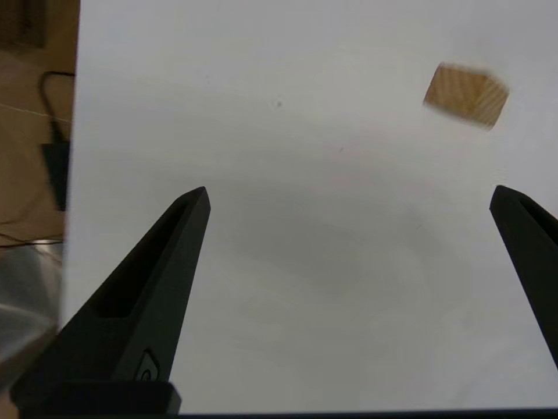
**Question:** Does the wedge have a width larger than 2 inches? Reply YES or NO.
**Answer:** NO

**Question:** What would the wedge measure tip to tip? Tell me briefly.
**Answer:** The object referred to as the wedge is roughly 1.9 inches long.

